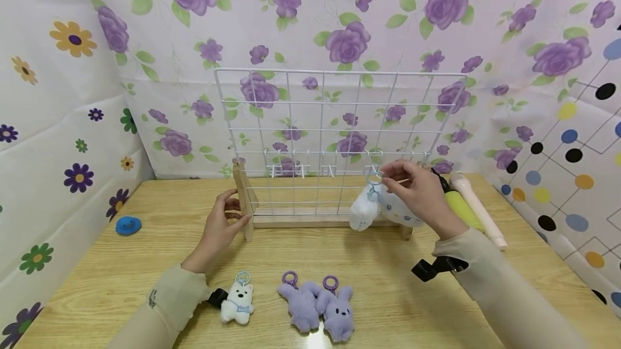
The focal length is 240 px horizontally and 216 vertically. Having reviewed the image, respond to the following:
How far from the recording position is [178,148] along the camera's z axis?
1.990ft

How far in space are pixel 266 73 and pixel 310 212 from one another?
1.162ft

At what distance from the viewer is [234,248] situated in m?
0.51

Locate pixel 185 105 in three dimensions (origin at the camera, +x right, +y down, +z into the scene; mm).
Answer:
(-283, -173, 530)

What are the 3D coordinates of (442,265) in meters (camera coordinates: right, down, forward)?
(0.179, 0.137, 0.327)

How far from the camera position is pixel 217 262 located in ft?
1.60

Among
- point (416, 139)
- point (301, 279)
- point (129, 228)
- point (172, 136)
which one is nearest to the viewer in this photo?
point (301, 279)

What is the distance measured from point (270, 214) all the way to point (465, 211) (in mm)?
464

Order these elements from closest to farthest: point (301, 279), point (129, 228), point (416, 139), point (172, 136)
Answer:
point (301, 279) < point (129, 228) < point (172, 136) < point (416, 139)

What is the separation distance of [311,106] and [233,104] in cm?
18.0

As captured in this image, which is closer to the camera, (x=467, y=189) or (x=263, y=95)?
(x=263, y=95)

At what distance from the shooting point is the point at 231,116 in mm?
556

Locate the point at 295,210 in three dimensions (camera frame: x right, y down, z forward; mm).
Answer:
(-38, 90, 551)

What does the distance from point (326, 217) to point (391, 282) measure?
0.633ft

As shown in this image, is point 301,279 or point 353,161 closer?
point 301,279

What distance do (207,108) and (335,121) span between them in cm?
30.1

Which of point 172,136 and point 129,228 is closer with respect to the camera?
point 129,228

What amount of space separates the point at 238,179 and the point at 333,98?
303mm

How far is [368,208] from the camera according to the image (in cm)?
42.1

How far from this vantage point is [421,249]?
0.52m

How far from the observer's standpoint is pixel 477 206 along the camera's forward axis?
1.905 feet

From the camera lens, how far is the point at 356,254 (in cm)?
51.1

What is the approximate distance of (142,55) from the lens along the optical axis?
1.504 ft
